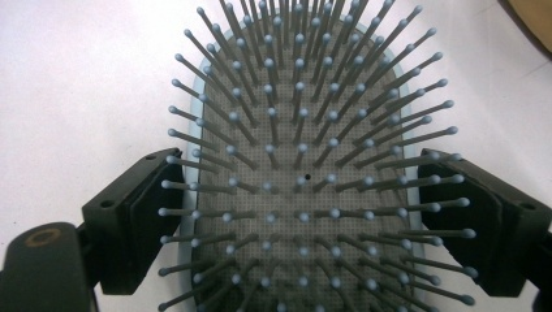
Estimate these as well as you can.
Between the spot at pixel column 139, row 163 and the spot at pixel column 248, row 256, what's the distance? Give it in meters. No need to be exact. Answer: 0.03 m
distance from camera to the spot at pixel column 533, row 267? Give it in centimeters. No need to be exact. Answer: 5 cm
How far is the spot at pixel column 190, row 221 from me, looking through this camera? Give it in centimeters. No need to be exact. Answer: 7 cm
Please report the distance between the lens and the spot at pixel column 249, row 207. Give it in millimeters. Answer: 72 mm
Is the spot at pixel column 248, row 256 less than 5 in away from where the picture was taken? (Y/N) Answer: Y
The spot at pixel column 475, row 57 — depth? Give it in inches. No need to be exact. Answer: 4 in
